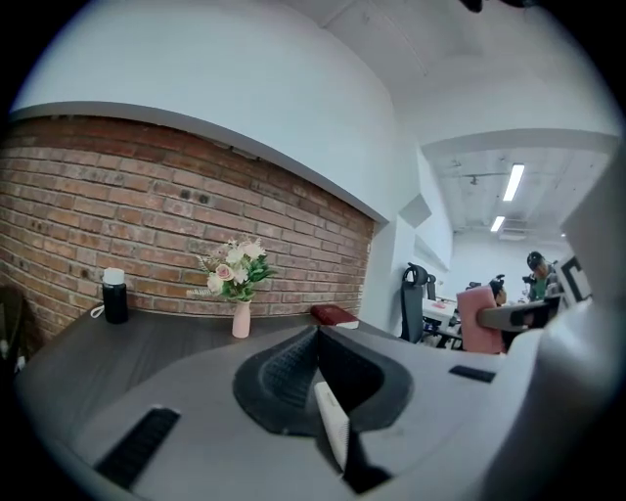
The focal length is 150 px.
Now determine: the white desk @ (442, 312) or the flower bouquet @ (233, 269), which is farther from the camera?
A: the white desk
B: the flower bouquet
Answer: A
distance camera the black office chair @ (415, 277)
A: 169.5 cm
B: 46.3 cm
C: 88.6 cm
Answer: C
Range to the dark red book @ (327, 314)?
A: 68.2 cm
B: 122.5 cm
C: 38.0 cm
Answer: A
